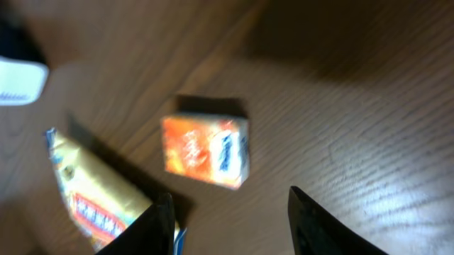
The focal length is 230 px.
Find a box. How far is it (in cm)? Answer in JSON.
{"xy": [206, 150], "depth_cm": 17.4}
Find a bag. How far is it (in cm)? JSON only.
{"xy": [84, 191], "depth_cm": 25.7}
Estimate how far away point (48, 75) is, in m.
0.305
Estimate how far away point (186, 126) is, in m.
0.178
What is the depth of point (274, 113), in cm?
17.1
